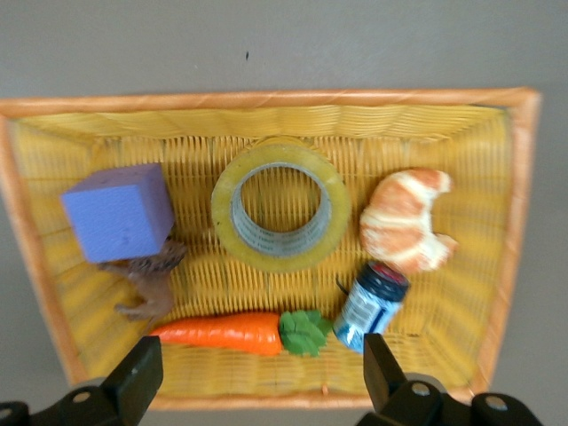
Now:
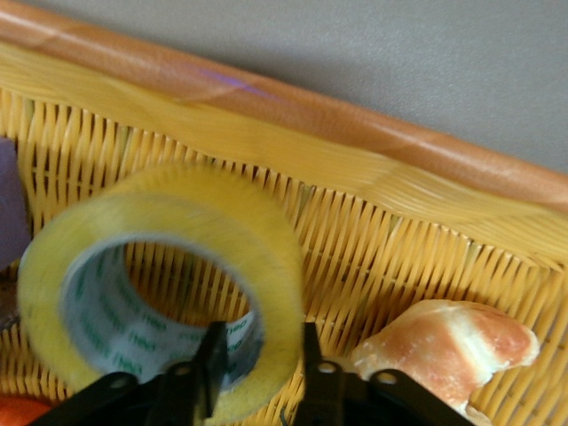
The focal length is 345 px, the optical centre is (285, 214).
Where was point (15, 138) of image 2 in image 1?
[159, 161]
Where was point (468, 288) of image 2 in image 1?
[410, 166]
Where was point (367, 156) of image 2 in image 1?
[326, 107]
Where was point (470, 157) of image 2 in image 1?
[364, 94]
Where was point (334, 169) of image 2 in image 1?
[317, 121]
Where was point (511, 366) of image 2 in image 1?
[436, 191]
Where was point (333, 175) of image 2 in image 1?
[318, 125]
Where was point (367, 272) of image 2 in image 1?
[355, 175]
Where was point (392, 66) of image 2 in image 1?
[330, 67]
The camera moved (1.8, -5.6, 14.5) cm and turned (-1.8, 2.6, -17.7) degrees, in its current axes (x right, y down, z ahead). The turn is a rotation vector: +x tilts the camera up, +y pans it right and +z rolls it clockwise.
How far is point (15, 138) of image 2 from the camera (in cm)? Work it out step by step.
In image 1: (159, 161)
Lens distortion: small
Without the rotation = (159, 161) rotated by (1.8, -2.6, 17.7) degrees = (165, 110)
Shift in x = 165 − 15 = 150 px
Pixels from centre = 165 − 285 = -120 px
Depth = (focal length × move right − pixels from centre × move ahead) ÷ shift = (345 × 1.8 − (-120) × 14.5) ÷ 150 = (621 − (-1740)) ÷ 150 = 2361 ÷ 150 = 15.7 cm
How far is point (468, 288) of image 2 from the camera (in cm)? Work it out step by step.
In image 1: (410, 166)
Lens distortion: small
Without the rotation = (410, 166) rotated by (1.8, -2.6, 17.7) degrees = (403, 193)
Shift in y = 193 − 288 = -95 px
Pixels from centre = 193 − 214 = -21 px
Depth = (focal length × move down − pixels from centre × move ahead) ÷ shift = (345 × (-5.6) − (-21) × 14.5) ÷ (-95) = (-1932 − (-304.5)) ÷ (-95) = -1627.5 ÷ (-95) = 17.1 cm
